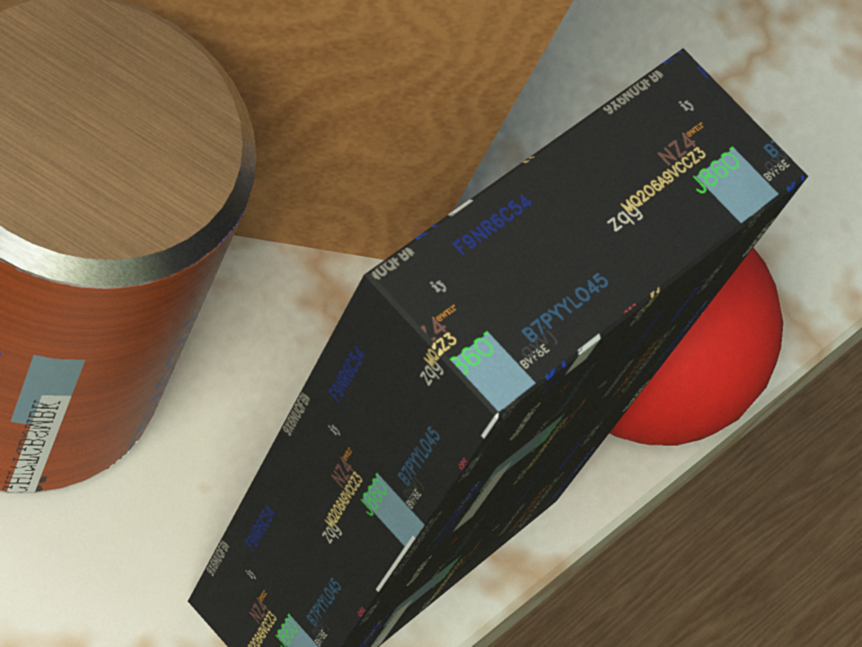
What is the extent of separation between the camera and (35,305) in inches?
21.99

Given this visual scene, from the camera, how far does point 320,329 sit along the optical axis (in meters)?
0.69

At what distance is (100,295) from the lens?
0.56 metres

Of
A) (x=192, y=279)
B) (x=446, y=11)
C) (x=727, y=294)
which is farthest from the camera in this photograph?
(x=727, y=294)

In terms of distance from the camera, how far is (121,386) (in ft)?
1.97

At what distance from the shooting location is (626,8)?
0.77 m

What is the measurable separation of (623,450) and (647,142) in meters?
0.17

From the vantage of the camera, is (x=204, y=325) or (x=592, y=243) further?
(x=204, y=325)

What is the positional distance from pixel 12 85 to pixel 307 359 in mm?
144

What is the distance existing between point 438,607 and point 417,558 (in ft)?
0.29

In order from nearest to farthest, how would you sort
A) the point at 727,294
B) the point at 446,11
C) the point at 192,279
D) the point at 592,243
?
the point at 592,243 < the point at 192,279 < the point at 446,11 < the point at 727,294

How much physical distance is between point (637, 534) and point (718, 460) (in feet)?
0.28

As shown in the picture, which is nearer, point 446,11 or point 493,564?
point 446,11

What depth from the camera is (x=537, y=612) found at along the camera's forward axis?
165.4cm

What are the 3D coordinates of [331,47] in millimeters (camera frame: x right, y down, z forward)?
(-23, -64, 621)

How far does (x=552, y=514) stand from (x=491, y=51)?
0.13 meters

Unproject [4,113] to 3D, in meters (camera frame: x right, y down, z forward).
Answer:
(-0.090, -0.044, 0.560)

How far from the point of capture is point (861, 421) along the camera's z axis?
1795mm

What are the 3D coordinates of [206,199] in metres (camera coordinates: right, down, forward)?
(-0.048, -0.026, 0.564)

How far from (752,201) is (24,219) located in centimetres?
14.9

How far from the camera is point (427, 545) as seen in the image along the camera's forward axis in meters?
0.57

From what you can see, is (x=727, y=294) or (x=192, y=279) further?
(x=727, y=294)

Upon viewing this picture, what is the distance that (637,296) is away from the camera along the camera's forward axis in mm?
521
